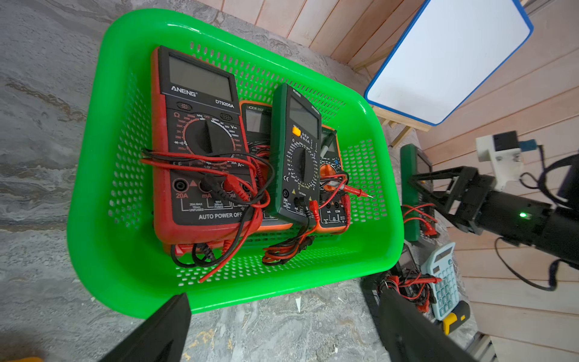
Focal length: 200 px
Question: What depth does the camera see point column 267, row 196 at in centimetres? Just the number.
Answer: 19.7

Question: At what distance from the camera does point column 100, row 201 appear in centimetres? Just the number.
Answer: 14.0

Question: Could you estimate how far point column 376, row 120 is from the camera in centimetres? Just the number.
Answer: 34.7

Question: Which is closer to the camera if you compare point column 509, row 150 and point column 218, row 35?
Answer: point column 218, row 35

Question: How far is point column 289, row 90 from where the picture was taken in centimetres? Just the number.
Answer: 26.6

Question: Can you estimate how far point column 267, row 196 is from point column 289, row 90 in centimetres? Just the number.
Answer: 14.7

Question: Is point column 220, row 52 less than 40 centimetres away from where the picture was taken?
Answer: yes

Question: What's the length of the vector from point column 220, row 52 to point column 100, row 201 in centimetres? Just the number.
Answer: 19.0

